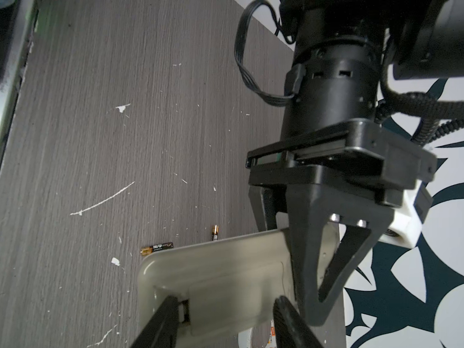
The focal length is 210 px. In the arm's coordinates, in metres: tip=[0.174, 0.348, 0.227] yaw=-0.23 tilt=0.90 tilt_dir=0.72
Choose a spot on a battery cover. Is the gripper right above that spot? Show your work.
Battery cover: pixel (226, 282)
Spot straight below the gripper: (213, 301)
Error right in the image ≈ 0.006 m
Error up in the image ≈ 0.008 m
Image right, in the arm's axes = (cos(yaw), sin(yaw)) = (cos(-0.23), sin(-0.23)) = (0.974, -0.228)
Image up, in the arm's axes = (-sin(yaw), cos(yaw)) = (0.228, 0.974)
Move = error right × image right + error up × image up = 0.006 × (0.974, -0.228) + 0.008 × (0.228, 0.974) = (0.008, 0.006) m
Goal = tip + move = (0.174, 0.348) + (0.008, 0.006) = (0.182, 0.354) m
Distance to move = √(0.008² + 0.006²) = 0.010 m
Lined up (within 0.02 m)? 0.010 < 0.02, so yes
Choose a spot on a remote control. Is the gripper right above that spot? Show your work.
Remote control: pixel (217, 266)
Spot straight below the gripper: (213, 301)
Error right in the image ≈ 0.002 m
Error up in the image ≈ 0.015 m
Image right, in the arm's axes = (cos(yaw), sin(yaw)) = (cos(-0.23), sin(-0.23)) = (0.974, -0.228)
Image up, in the arm's axes = (-sin(yaw), cos(yaw)) = (0.228, 0.974)
Move = error right × image right + error up × image up = 0.002 × (0.974, -0.228) + 0.015 × (0.228, 0.974) = (0.005, 0.014) m
Goal = tip + move = (0.174, 0.348) + (0.005, 0.014) = (0.179, 0.362) m
Distance to move = √(0.005² + 0.014²) = 0.015 m
Lined up (within 0.02 m)? 0.015 < 0.02, so yes
